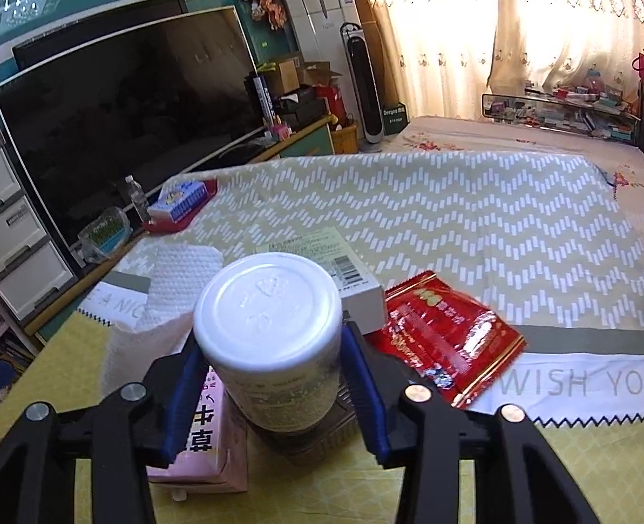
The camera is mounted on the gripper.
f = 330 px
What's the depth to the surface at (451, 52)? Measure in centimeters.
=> 217.4cm.
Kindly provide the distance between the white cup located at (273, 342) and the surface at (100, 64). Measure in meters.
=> 1.725m.
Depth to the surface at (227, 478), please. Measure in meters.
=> 0.139m.
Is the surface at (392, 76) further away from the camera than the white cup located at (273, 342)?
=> Yes.
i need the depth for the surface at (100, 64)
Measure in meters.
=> 1.106m.
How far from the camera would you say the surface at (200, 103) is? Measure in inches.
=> 64.4in.
